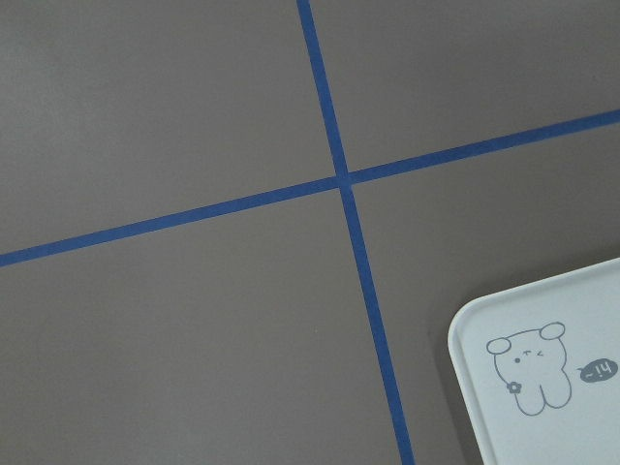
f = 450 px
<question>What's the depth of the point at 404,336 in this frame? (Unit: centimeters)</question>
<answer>35.0 cm</answer>
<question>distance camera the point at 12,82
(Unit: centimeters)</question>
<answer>38.2 cm</answer>
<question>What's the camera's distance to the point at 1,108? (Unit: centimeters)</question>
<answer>38.1 cm</answer>
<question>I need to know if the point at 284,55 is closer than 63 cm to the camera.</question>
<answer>yes</answer>
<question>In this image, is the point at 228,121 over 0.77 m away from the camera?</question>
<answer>no</answer>
